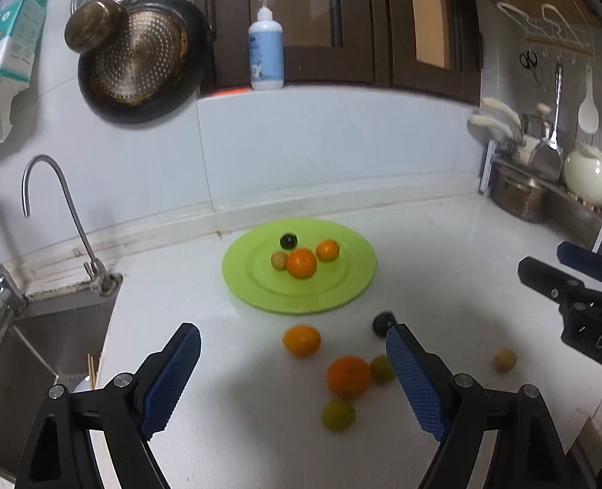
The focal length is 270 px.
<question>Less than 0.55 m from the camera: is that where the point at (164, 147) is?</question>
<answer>yes</answer>
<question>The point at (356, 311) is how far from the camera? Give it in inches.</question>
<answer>12.0 in</answer>
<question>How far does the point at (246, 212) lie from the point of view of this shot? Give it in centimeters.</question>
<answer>47.2 cm</answer>
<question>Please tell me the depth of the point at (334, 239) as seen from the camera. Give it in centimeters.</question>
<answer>42.1 cm</answer>
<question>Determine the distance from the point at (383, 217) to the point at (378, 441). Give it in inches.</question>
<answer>16.4 in</answer>
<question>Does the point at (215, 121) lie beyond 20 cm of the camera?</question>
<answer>yes</answer>
